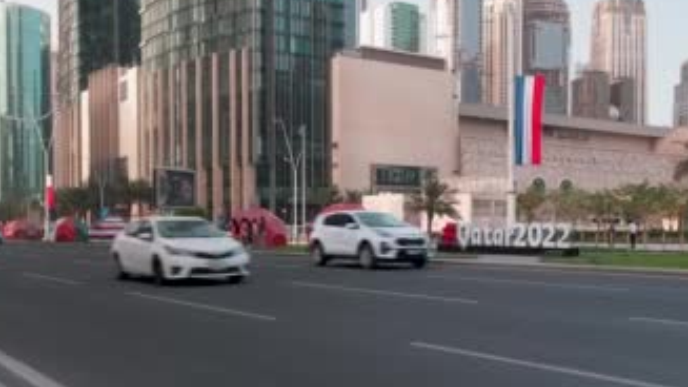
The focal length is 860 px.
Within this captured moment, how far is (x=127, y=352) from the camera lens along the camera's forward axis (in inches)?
377

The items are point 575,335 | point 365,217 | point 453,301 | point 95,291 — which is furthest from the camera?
point 365,217

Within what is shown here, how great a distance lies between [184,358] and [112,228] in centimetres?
5755

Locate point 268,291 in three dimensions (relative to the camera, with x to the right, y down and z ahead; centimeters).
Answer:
(-143, 187, 1641)

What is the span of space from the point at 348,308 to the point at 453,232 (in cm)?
2043

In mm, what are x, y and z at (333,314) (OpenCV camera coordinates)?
(-144, 1750, 12372)

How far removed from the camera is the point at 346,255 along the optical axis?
24.8 m

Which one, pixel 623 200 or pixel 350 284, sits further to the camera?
pixel 623 200

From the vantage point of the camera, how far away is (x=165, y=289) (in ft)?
57.8

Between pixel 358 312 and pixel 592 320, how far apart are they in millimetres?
3403

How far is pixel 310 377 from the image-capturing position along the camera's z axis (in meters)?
7.76

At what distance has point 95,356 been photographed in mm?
9383

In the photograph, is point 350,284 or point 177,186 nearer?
point 350,284

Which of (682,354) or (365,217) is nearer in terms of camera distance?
(682,354)

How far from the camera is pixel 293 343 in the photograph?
9.76m

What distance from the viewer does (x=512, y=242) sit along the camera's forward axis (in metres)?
30.2

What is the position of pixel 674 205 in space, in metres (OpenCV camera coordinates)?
(24.68, 0.86, 62.47)

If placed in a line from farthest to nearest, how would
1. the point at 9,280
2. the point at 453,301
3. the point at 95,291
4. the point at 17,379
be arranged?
the point at 9,280
the point at 95,291
the point at 453,301
the point at 17,379

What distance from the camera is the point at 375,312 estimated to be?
12.6 metres

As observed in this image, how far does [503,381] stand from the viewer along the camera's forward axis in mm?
7243

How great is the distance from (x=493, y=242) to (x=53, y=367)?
2371cm

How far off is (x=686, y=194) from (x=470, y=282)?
175ft

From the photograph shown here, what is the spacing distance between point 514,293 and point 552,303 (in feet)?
6.50
